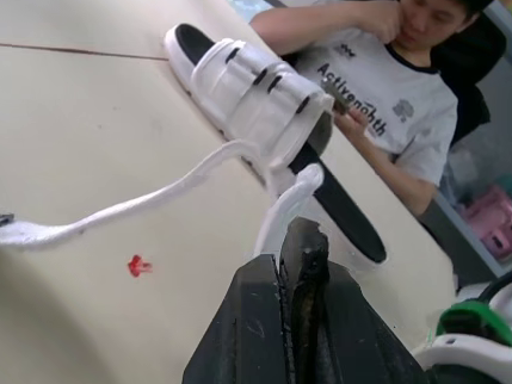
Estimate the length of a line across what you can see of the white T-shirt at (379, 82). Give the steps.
True span ≈ 37.4 cm
Opposite edges: (331, 35), (447, 148)
Span in the image = √((447 - 331)² + (148 - 35)²) = 162 px
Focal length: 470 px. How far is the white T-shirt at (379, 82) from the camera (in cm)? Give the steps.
Distance from the camera = focal length · true span / span in the image = 470 · 37.4 / 162 = 108.5 cm
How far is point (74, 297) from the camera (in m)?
0.180
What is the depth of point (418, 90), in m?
1.070
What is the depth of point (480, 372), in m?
0.176
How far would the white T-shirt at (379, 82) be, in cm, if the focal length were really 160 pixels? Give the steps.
Distance from the camera = focal length · true span / span in the image = 160 · 37.4 / 162 = 36.9 cm
